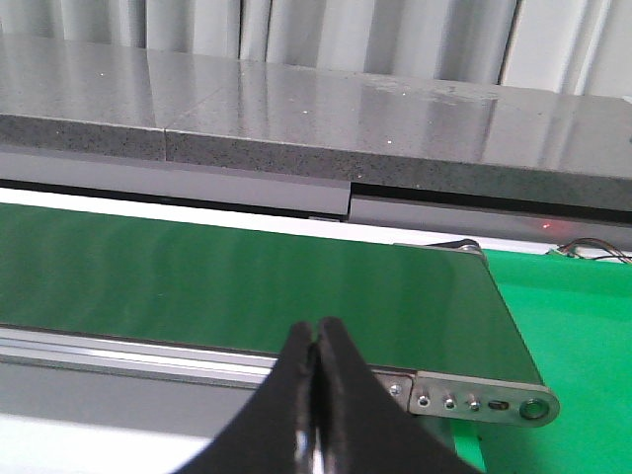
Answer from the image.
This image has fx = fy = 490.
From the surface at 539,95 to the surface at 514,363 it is 34 in.
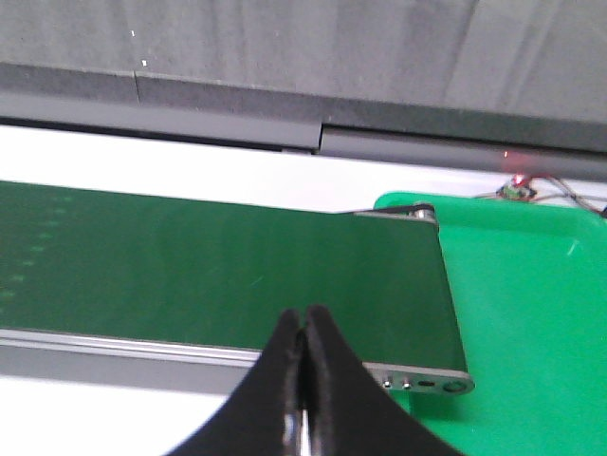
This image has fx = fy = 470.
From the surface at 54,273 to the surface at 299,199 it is 11 in.
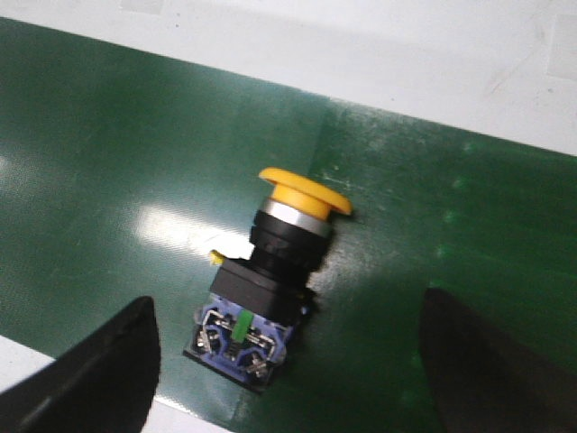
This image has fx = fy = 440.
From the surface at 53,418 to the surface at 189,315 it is 5 in.
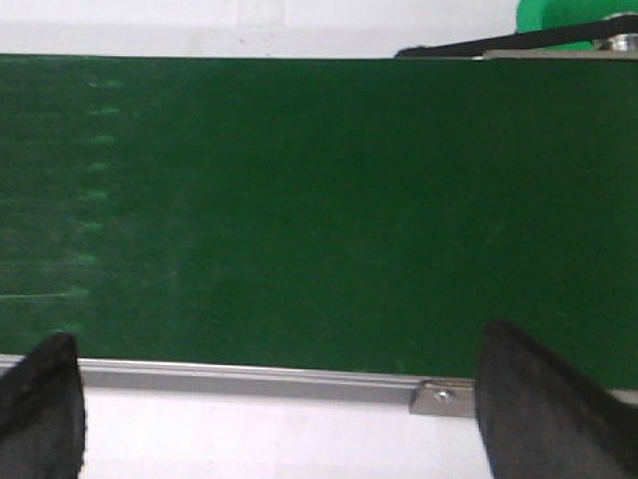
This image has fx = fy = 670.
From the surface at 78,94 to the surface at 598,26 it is 10 in.
